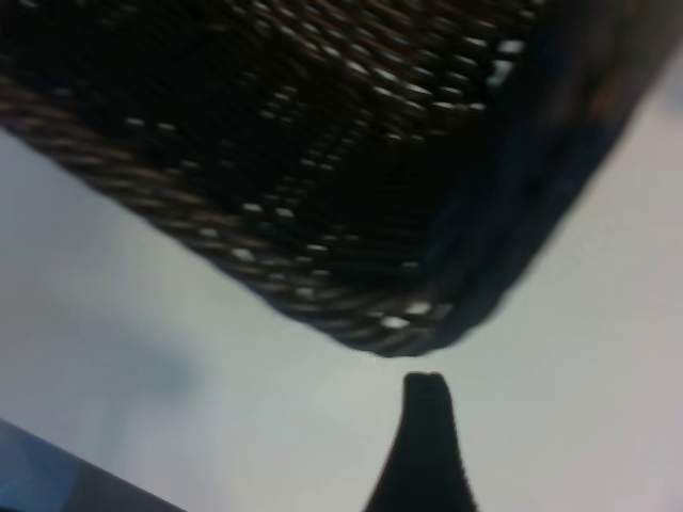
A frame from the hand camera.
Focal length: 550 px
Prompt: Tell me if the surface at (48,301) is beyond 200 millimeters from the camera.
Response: Yep

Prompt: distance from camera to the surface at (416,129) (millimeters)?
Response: Roughly 264 millimeters

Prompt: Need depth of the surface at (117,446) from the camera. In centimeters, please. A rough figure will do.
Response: Roughly 33 centimeters

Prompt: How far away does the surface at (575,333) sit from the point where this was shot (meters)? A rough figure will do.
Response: Roughly 0.27 meters

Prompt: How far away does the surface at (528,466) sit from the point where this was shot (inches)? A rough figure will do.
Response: Roughly 11 inches

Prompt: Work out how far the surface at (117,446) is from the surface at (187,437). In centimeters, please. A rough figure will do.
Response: Roughly 4 centimeters

